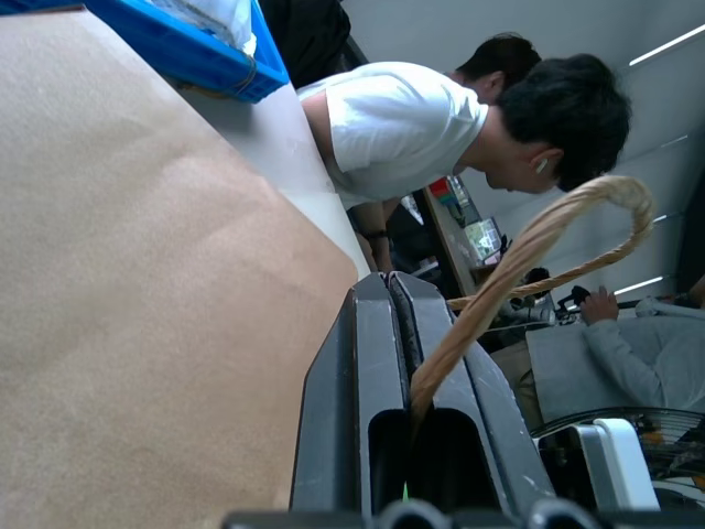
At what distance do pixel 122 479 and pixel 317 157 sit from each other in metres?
0.657

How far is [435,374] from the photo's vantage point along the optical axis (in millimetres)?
62

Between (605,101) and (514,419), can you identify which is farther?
(605,101)

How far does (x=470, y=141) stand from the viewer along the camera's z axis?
82.8 centimetres

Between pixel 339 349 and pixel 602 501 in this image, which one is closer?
pixel 339 349

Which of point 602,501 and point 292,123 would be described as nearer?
point 602,501

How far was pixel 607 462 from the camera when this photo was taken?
0.171 metres

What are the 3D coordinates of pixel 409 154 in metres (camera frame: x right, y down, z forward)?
(0.104, -0.201, 0.802)

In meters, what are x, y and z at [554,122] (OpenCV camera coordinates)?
(0.365, -0.255, 0.783)

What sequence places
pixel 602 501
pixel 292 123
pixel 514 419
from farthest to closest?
pixel 292 123
pixel 602 501
pixel 514 419

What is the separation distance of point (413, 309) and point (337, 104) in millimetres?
750

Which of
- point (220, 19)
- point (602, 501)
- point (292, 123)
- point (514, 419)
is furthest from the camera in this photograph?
point (292, 123)

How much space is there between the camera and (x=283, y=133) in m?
0.606

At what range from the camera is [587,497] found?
17.0 cm

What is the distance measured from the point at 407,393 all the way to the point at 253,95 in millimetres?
492

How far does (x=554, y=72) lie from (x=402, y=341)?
87.7 centimetres

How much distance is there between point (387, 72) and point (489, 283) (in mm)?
795

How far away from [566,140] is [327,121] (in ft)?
1.430

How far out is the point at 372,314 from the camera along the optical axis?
2.86 inches

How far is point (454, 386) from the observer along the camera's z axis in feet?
0.204

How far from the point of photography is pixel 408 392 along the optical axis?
0.062m

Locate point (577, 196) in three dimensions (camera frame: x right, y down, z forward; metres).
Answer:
(0.031, -0.009, 0.060)

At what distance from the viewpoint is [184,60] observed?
1.187ft
